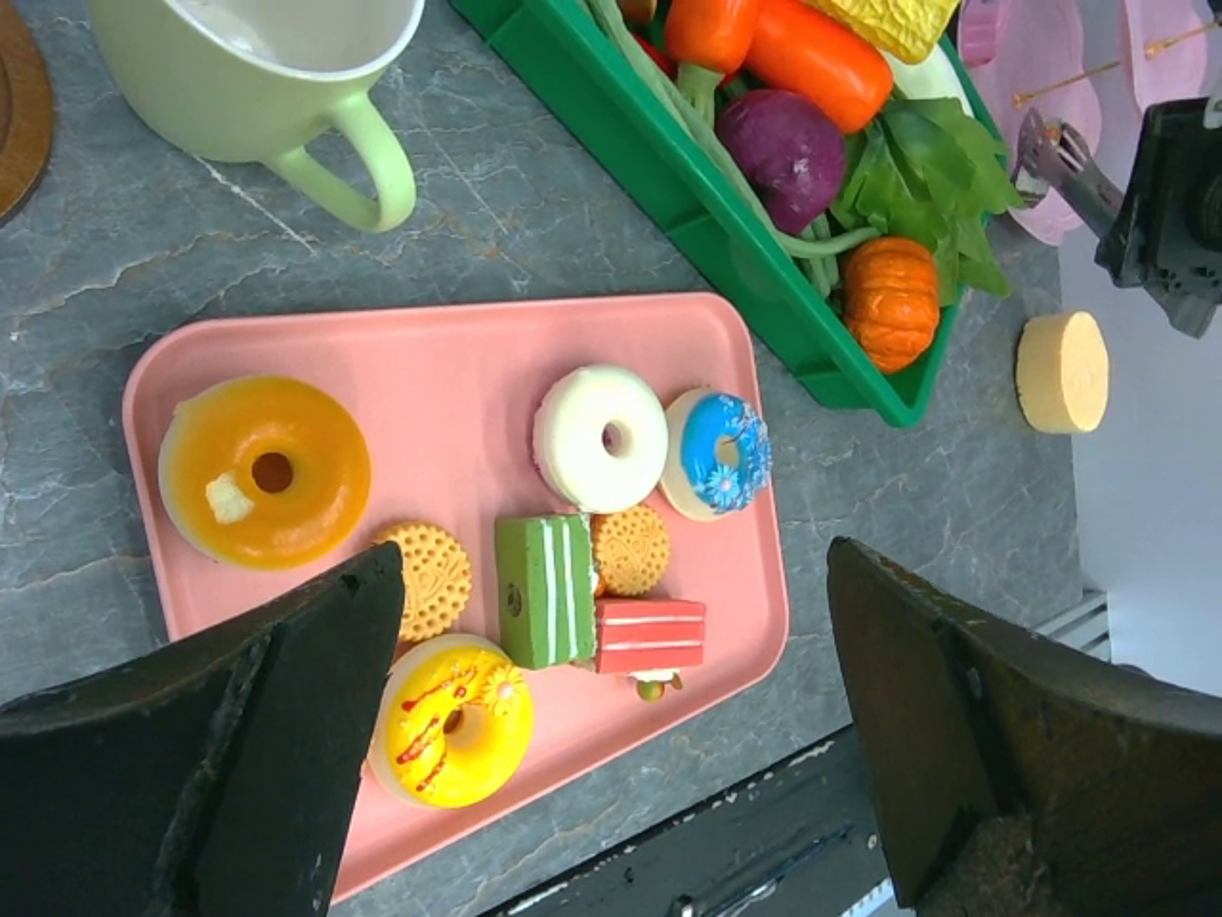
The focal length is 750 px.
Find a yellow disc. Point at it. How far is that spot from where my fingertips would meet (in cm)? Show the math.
Where the fingertips would meet: pixel (612, 559), depth: about 14.9 cm
Yellow disc: pixel (1064, 373), depth: about 62.9 cm
Ahead = object depth - fingertip depth = 62.9 - 14.9 = 48.0 cm
Right of the fingertips: about 37.7 cm
Down from the fingertips: about -9.4 cm
Total distance = sqrt(ahead^2 + right^2 + down^2) = sqrt(48.0^2 + 37.7^2 + (-9.4)^2) = 61.8 cm
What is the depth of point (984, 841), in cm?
8.4
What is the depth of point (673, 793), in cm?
40.2
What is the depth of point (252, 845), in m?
0.09
